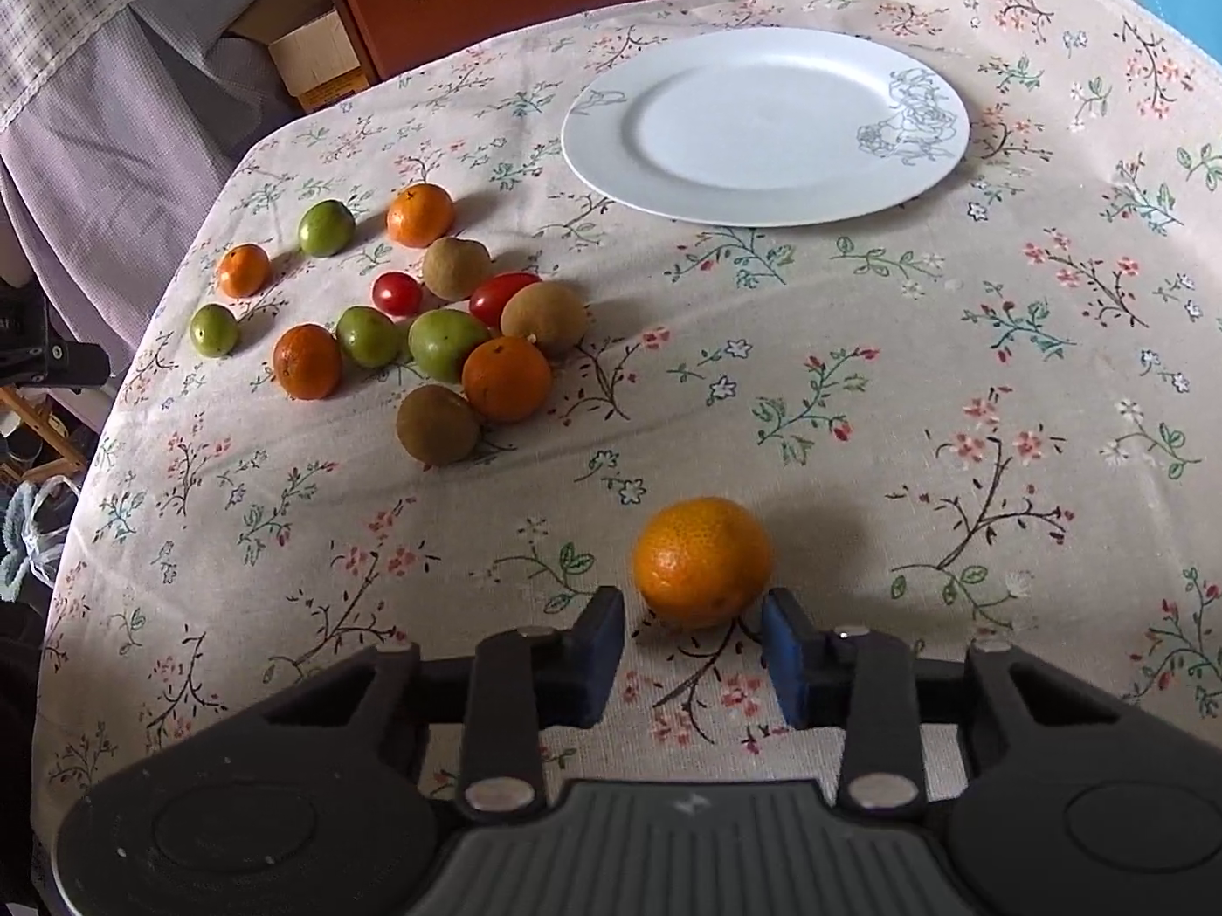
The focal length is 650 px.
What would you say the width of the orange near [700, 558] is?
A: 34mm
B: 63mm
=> A
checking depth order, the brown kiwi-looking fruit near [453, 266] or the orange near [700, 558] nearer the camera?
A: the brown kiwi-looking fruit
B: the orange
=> B
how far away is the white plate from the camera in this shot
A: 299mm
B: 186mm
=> A
